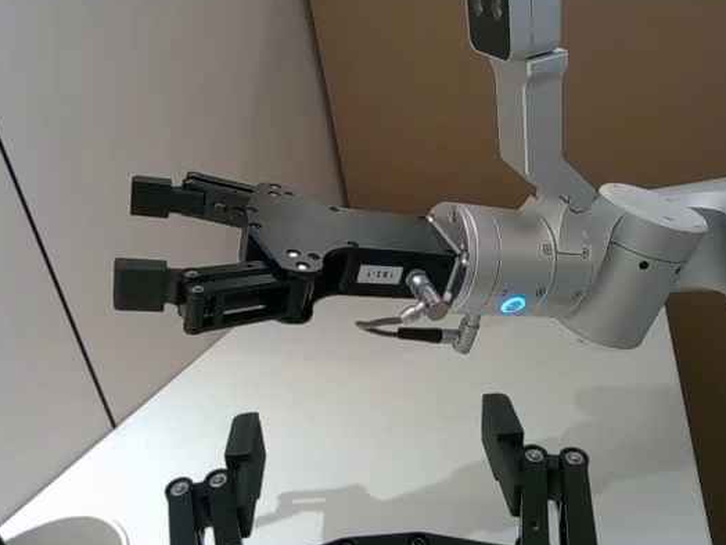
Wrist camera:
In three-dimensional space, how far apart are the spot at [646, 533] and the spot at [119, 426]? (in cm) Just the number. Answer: 46.3
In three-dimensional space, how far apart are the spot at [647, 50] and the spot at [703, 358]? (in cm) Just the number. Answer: 42.0
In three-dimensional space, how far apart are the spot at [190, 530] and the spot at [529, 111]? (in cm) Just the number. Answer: 21.0
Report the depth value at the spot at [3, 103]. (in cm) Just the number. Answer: 43.3
